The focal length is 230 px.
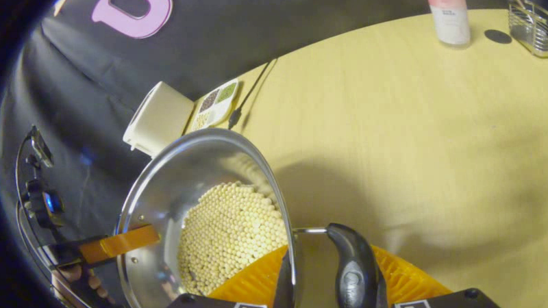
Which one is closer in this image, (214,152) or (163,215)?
(214,152)

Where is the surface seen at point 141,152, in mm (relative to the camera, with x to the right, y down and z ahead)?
(-556, -8, 790)

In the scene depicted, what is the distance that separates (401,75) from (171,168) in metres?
0.36

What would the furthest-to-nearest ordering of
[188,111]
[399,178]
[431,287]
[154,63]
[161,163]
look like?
[188,111], [154,63], [161,163], [399,178], [431,287]

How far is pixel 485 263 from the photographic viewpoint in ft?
0.36

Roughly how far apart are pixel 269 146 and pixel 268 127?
0.05 metres

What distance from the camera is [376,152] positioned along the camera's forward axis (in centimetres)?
25.3

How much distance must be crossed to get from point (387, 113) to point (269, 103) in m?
0.25

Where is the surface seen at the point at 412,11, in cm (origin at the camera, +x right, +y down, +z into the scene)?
(27.4, -36.7, 31.2)

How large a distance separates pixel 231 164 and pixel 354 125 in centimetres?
18.0

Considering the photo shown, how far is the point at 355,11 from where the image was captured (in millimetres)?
352

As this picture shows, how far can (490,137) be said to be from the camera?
0.16 meters

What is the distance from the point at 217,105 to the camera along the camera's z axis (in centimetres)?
55.4

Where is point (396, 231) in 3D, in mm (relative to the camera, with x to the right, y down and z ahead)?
(126, 95, 193)

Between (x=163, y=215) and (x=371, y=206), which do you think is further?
(x=163, y=215)

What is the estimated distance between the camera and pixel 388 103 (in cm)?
27.4

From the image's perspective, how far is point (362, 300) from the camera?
7.7 cm

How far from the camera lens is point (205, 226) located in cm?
25.4

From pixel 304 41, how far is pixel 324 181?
39.8cm

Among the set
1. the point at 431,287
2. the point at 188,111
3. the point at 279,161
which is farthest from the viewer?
the point at 188,111

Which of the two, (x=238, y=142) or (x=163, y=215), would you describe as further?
(x=163, y=215)

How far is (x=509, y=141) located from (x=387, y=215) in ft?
0.61

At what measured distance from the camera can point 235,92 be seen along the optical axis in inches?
21.25
